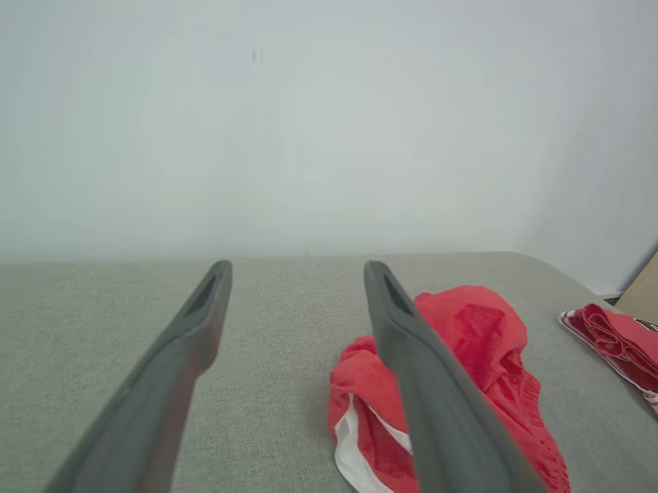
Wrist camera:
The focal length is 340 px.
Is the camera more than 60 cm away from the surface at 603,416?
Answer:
nope
